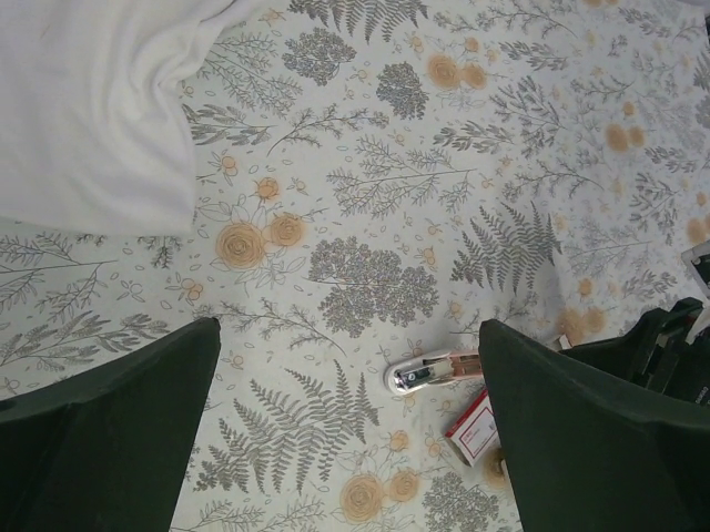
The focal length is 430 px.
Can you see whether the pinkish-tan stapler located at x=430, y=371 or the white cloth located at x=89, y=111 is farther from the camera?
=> I think the pinkish-tan stapler.
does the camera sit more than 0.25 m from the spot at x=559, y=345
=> Yes
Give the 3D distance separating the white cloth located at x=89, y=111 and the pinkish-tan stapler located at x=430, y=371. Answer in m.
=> They're about 0.340 m apart.
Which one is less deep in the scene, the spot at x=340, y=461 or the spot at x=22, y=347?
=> That's the spot at x=22, y=347.
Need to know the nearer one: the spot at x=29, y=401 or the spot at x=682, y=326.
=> The spot at x=29, y=401 is in front.
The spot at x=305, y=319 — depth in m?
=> Around 0.369 m.
